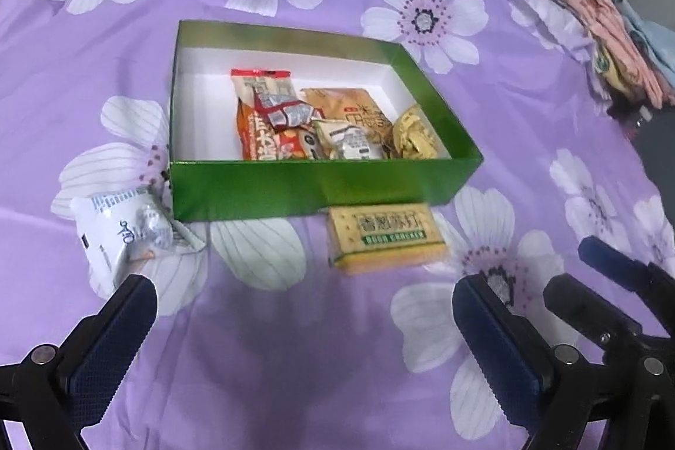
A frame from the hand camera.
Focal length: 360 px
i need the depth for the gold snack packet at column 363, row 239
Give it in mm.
280
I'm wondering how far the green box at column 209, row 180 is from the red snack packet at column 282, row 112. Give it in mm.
116
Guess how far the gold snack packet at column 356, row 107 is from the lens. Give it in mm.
367
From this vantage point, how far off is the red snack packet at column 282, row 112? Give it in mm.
326
